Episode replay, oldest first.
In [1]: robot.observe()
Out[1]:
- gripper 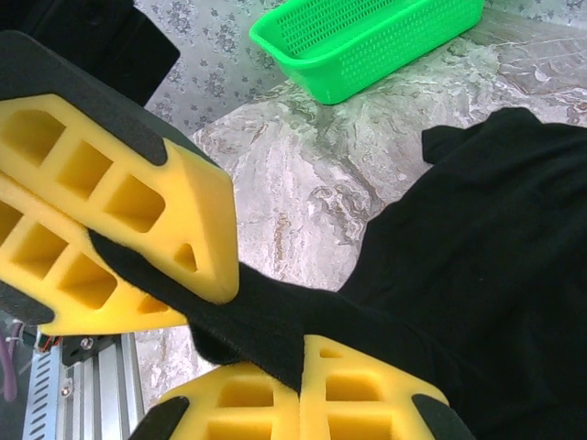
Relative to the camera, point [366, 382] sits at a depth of 71 mm.
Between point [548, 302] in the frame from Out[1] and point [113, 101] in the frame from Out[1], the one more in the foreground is point [113, 101] in the frame from Out[1].
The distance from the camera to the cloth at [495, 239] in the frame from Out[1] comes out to 313 mm.
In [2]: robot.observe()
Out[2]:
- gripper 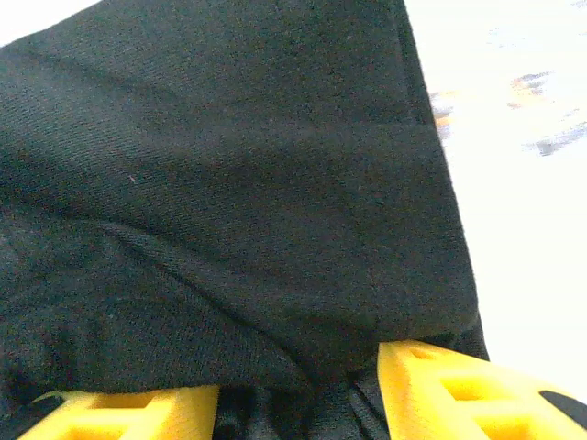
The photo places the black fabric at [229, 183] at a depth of 70 mm.
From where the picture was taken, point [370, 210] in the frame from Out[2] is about 76 mm away.
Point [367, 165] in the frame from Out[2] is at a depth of 75 mm.
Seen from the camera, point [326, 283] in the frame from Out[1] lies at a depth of 367 mm.
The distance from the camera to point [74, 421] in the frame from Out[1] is 361 mm.
